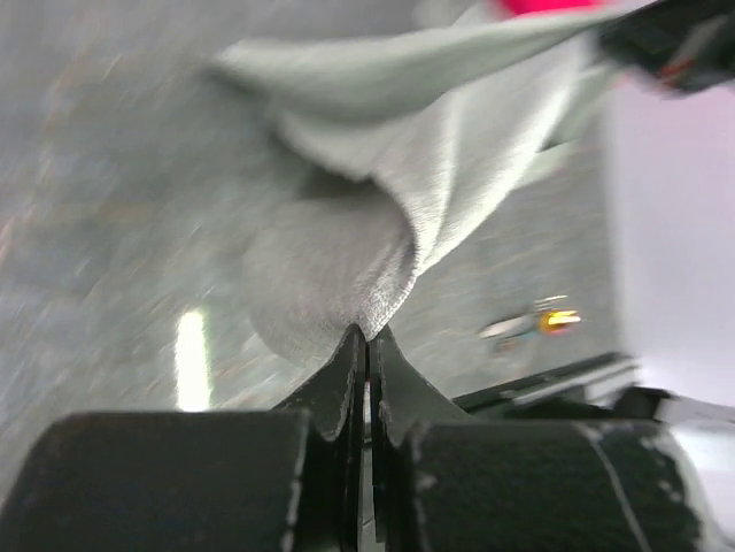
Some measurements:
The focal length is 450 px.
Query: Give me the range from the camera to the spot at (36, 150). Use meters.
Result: ~0.272 m
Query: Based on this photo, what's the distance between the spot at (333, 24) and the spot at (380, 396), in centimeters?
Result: ~42.9 cm
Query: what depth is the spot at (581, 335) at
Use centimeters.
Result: ~69.3 cm
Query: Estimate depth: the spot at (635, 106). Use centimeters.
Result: ~77.6 cm
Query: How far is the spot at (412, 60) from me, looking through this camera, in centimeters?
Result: ~30.5 cm
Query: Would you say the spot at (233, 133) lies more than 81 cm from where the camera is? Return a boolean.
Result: false
